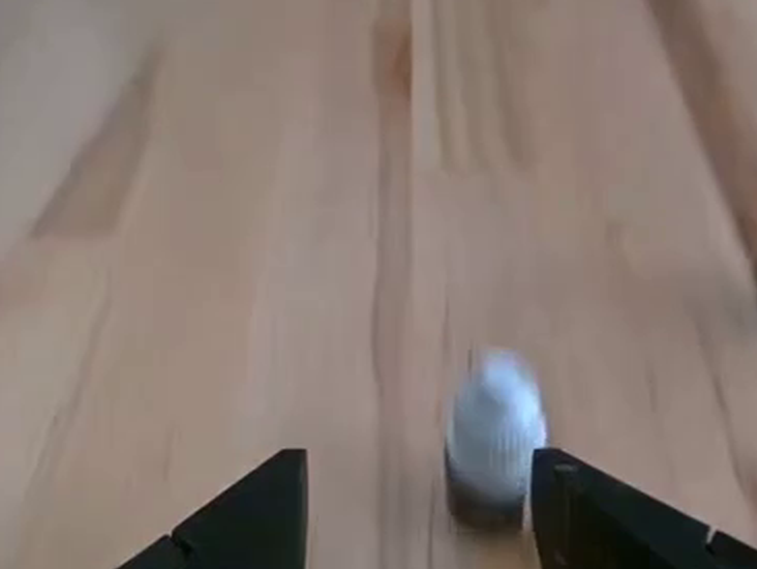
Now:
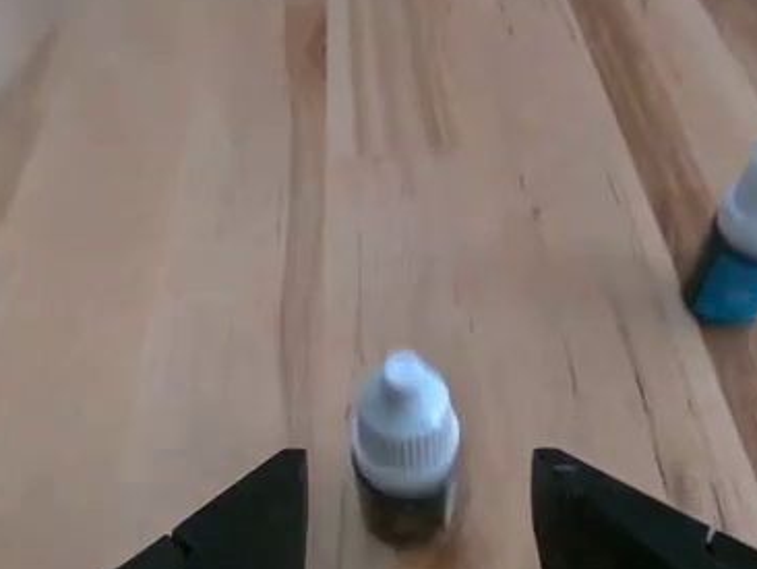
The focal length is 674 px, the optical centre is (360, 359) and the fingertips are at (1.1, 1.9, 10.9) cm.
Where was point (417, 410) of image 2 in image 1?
[505, 410]
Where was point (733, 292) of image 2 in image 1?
out of view
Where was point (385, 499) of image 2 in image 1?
[475, 492]
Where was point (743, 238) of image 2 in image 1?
out of view
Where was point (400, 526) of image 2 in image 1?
[486, 519]
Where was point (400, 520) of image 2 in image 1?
[487, 512]
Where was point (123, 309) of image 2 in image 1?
[227, 312]
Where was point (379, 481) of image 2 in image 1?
[471, 474]
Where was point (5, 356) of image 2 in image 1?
[121, 353]
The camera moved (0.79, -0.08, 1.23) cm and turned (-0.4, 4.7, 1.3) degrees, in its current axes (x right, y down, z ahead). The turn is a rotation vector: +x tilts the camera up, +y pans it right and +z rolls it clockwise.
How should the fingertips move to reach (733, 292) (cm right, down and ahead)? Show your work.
Same point in image 1: out of view, so can't triangulate
Depth by eye ~ 14.6 cm
Right of the camera = (x - centre x) * depth / focal length = (733 - 360) * 14.6 / 674 = 8.1 cm
Down from the camera = (y - centre y) * depth / focal length = (292 - 359) * 14.6 / 674 = -1.5 cm
Offset = (right, down, depth) - fingertips = (8.1, -1.5, 14.6) - (1.1, 1.9, 10.9) = (7.0, -3.4, 3.7) cm
Between the fingers? no
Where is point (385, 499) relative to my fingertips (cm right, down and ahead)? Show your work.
Same point in image 1: (475, 492)
Lens distortion: small
With the camera's turn undone = (475, 492) rotated by (0.4, -4.7, -1.3) degrees = (422, 484)
Shift in x = 422 - 385 = 37 px
Pixels from centre = 422 - 360 = 62 px
Depth = (focal length * move right - pixels from centre * move ahead) / shift = (674 * 0.79 - 62 * 1.23) / 37 = (532.46 - 76.26) / 37 = 456.2 / 37 = 12.3 cm
Right of the camera = (x - centre x) * depth / focal length = (385 - 360) * 12.3 / 674 = 0.5 cm
Down from the camera = (y - centre y) * depth / focal length = (499 - 359) * 12.3 / 674 = 2.6 cm
Offset = (right, down, depth) - fingertips = (0.5, 2.6, 12.3) - (1.1, 1.9, 10.9) = (-0.6, 0.7, 1.4) cm
Between the fingers? maybe
